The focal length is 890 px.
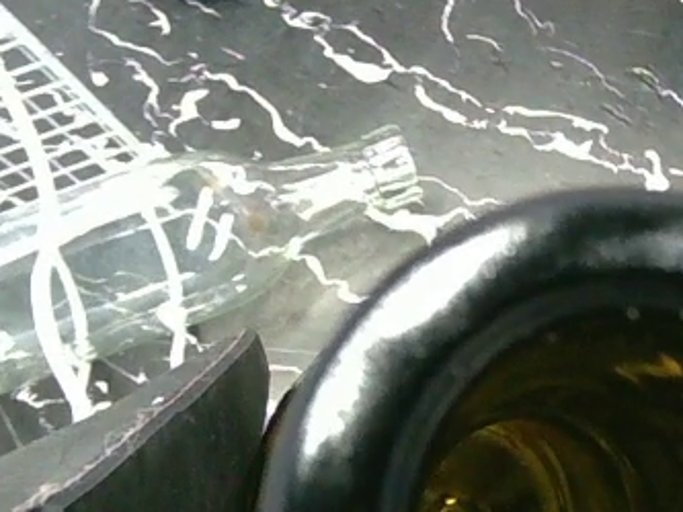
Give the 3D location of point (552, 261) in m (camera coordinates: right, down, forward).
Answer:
(0.017, 0.000, 0.068)

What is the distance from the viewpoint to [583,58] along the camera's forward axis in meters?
0.376

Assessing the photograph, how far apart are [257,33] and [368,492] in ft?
1.228

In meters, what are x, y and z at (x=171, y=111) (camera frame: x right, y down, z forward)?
(-0.074, -0.065, 0.414)

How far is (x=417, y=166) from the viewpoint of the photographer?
37.8cm

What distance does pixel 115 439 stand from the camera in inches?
4.09

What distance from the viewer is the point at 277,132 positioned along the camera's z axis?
1.305 ft

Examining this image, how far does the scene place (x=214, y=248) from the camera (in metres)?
0.382

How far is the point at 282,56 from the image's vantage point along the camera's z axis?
1.348 ft

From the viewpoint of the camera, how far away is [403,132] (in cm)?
38.4

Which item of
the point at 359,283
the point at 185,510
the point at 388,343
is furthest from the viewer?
the point at 359,283

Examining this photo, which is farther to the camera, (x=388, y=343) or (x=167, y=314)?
(x=167, y=314)

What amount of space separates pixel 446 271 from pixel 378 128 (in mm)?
323

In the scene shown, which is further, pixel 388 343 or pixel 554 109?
pixel 554 109

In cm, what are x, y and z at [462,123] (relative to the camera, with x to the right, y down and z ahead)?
(5.3, -5.7, 37.9)

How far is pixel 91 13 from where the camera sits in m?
0.443

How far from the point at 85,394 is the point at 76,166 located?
0.104 metres

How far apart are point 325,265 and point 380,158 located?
0.051 metres

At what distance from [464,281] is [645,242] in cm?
1.5

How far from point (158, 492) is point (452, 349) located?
0.158 feet

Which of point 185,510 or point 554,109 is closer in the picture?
point 185,510

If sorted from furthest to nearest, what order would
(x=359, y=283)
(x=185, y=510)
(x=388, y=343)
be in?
1. (x=359, y=283)
2. (x=185, y=510)
3. (x=388, y=343)

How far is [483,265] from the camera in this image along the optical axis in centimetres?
6.8
